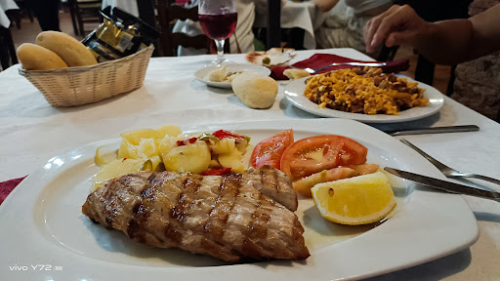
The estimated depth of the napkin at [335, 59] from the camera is 91.2 centimeters.
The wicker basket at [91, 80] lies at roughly 69.2 centimeters from the camera.
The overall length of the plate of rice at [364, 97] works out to 23.7 centimeters.
